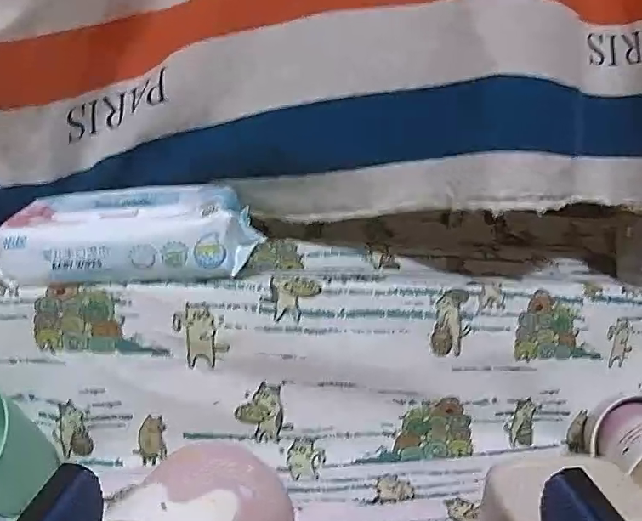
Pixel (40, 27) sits 36.5 cm from the camera.
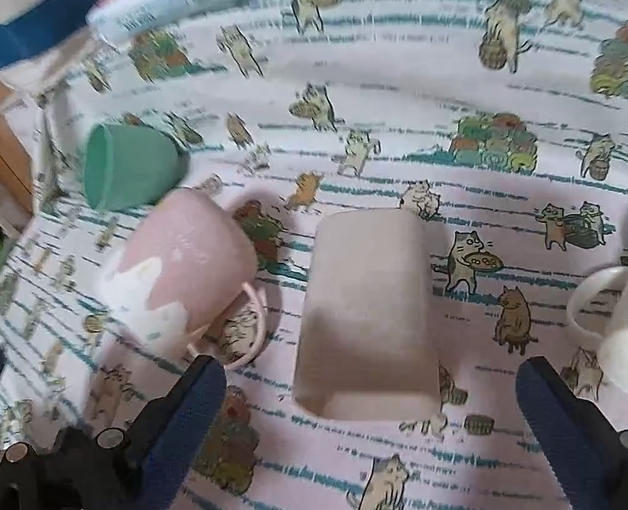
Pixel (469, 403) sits 19.0 cm from the camera.
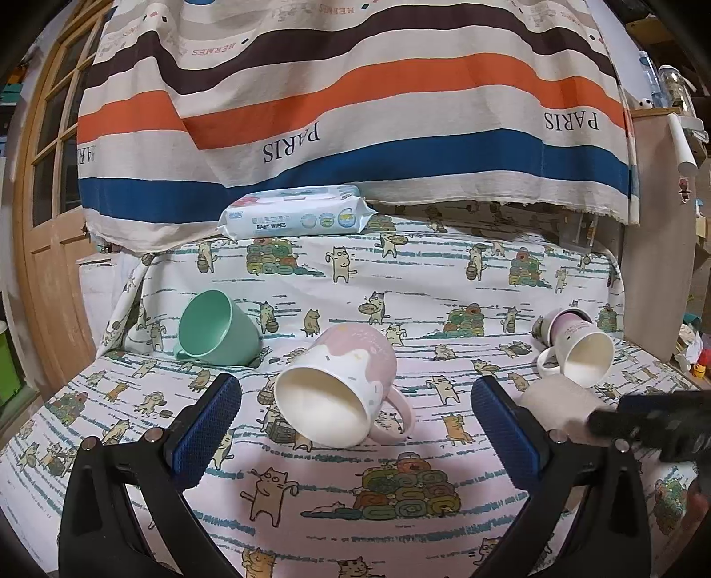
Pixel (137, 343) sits 32.8 cm from the camera.
